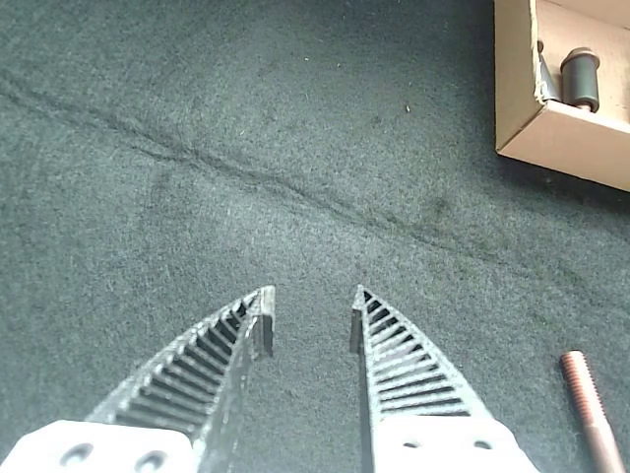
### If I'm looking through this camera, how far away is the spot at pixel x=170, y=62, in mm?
approximately 209 millimeters

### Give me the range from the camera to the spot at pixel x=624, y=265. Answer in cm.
approximately 22.3 centimeters

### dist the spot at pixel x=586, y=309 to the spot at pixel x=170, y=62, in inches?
approximately 8.8 inches

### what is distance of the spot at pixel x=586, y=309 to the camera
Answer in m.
approximately 0.206 meters

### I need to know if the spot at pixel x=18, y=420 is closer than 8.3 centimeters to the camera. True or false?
false

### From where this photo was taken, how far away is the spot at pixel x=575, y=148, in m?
approximately 0.215 meters

